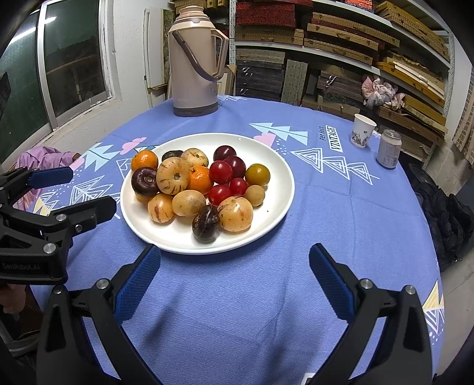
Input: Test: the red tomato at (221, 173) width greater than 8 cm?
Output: No
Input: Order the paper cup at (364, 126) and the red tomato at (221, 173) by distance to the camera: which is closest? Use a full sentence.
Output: In the depth comparison of the paper cup at (364, 126) and the red tomato at (221, 173), the closer one is the red tomato.
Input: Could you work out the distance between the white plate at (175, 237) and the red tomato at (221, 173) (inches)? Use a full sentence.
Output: The direct distance between the white plate at (175, 237) and the red tomato at (221, 173) works out to 4.0 in.
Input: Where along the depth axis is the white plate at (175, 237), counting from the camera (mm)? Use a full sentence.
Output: Seen from the camera, the white plate at (175, 237) lies at a depth of 211 mm.
